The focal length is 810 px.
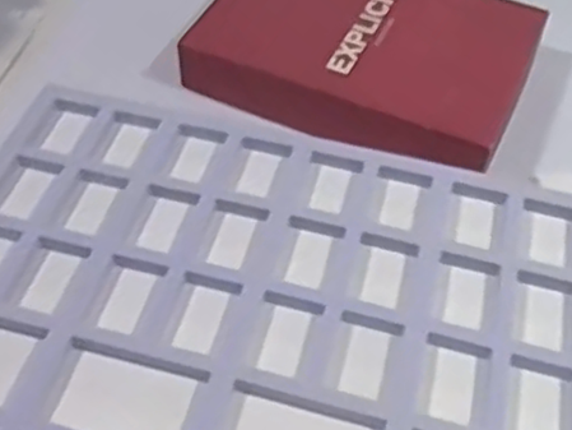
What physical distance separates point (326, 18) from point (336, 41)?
0.101 ft

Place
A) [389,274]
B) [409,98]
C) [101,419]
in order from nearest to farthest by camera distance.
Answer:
[101,419]
[389,274]
[409,98]

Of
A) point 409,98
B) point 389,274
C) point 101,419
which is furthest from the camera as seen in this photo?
point 409,98

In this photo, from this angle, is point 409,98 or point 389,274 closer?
point 389,274

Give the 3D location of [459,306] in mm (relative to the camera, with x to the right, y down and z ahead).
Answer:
(111, 59, 532)

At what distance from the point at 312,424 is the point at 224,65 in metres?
0.384

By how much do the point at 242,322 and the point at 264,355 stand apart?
2.8 centimetres

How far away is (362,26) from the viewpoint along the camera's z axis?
2.588 feet

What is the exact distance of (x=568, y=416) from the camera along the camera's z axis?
1.606ft

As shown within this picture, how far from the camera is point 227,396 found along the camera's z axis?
0.480 metres

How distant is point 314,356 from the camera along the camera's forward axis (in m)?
0.501

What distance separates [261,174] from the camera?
603 mm

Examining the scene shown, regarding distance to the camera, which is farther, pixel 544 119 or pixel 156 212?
pixel 544 119

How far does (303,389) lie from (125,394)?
105 millimetres

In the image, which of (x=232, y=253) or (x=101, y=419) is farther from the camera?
(x=232, y=253)

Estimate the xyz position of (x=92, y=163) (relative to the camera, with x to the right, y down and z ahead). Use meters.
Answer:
(-0.145, -0.038, 0.604)

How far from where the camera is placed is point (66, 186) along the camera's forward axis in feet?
1.911

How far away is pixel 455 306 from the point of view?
53.2cm

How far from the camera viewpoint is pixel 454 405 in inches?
19.17

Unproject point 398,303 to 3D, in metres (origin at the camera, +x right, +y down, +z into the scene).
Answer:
(0.072, 0.056, 0.530)

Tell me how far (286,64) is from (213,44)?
7.1 cm

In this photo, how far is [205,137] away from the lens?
62.3cm

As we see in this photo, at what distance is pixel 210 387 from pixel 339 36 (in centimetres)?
41.2
